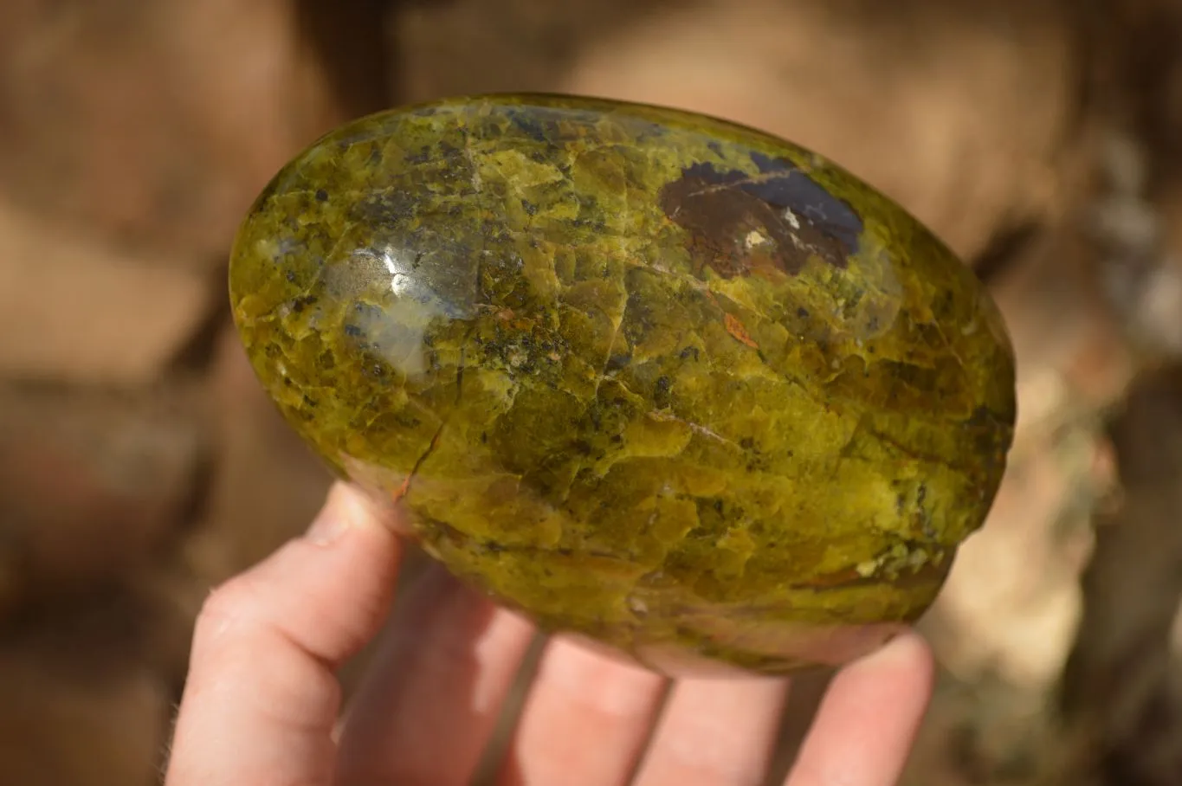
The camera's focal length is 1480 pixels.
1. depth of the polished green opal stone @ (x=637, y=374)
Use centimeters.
21.1cm.
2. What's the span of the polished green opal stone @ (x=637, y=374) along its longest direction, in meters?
0.115m.
